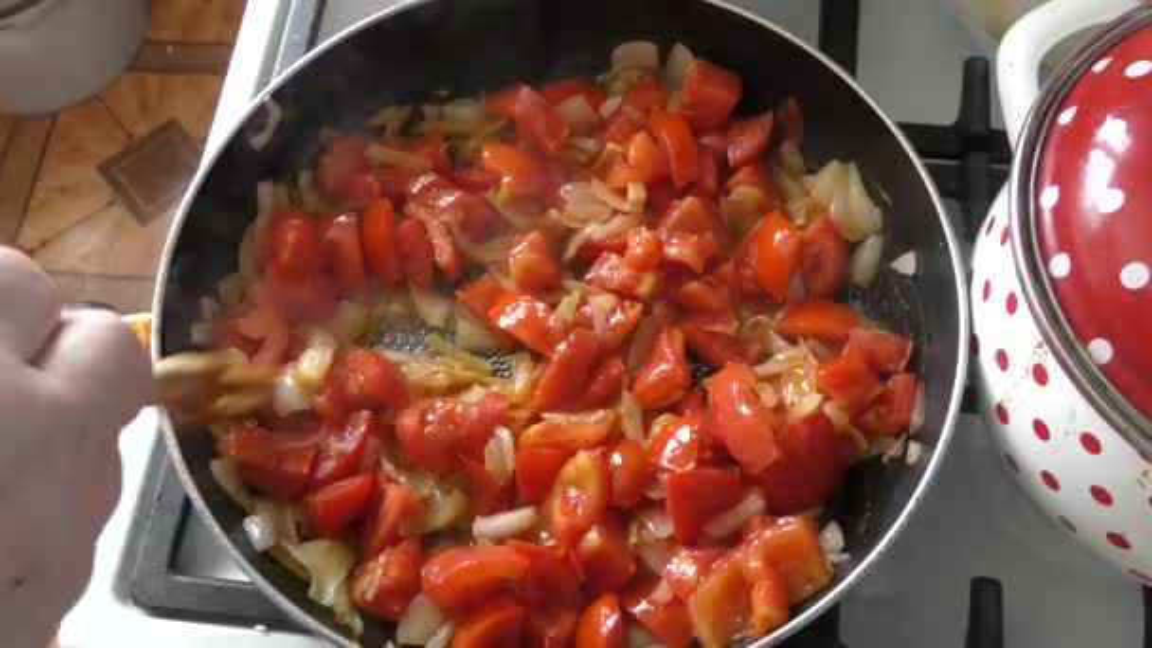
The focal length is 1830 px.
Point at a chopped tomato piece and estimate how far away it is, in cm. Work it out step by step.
Location: (472, 576)
Edge pixels: (421, 588), (531, 563)
Apparent size = √((531 − 421)² + (588 − 563)²) = 113 px
True size ≈ 3.8 cm
Distance = focal length × true size / apparent size = 1830 × 3.8 / 113 = 61.5 cm
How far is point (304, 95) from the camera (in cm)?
69.7
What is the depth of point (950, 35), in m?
0.715
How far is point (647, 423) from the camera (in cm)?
67.3
